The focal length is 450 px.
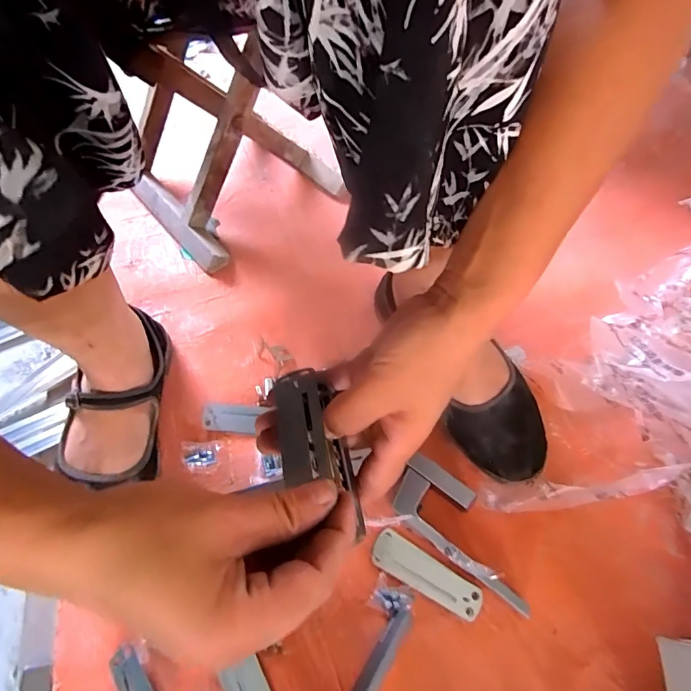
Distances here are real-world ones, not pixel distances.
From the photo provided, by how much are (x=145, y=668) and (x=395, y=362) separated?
0.33 m

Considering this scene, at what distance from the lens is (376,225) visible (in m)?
0.18

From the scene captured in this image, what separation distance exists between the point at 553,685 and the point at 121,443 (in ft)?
1.37

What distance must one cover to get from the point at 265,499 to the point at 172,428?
1.005 ft

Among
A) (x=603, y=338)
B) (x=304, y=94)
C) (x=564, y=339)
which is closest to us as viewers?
(x=304, y=94)

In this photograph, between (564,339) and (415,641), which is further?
(564,339)

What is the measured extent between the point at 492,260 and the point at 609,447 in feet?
0.97

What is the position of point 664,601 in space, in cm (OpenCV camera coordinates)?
(26.5, 21.3, 37.4)

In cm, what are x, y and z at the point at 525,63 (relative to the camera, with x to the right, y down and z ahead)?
(8.0, -12.6, 20.1)

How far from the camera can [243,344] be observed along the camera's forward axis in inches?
20.51

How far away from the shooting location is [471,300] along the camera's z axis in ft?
0.81

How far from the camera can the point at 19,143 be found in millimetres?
158

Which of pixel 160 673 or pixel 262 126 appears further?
pixel 262 126

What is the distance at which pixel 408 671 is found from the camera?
0.35 metres

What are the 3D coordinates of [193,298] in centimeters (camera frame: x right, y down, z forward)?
(-19.3, -6.0, 56.8)

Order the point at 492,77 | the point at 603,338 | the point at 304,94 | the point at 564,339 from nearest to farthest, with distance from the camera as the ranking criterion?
the point at 492,77, the point at 304,94, the point at 603,338, the point at 564,339

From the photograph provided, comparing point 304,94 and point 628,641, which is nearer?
point 304,94

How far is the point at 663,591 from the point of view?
14.88 inches

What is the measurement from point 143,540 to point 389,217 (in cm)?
15.7

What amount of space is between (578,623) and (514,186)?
351 millimetres

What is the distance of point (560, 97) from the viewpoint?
0.24 m

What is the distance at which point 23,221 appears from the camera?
172 mm

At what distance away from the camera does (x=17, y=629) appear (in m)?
0.39
